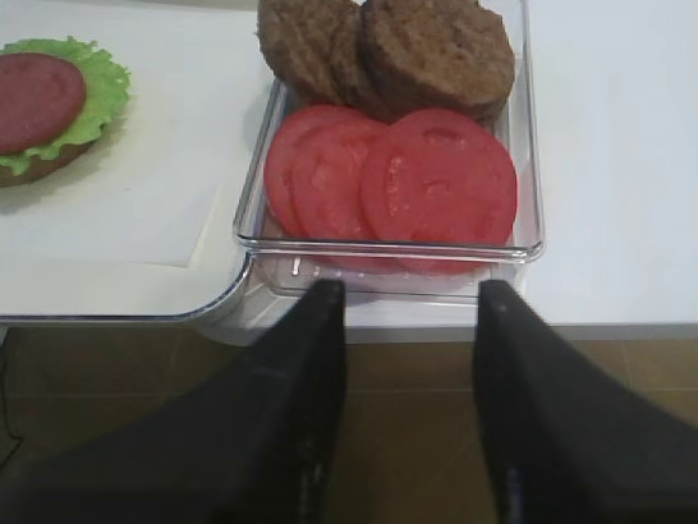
true distance the tomato slice @ (439, 178) to the brown meat patty @ (436, 50): 7 cm
the tomato slice @ (439, 178) span across: 8 cm
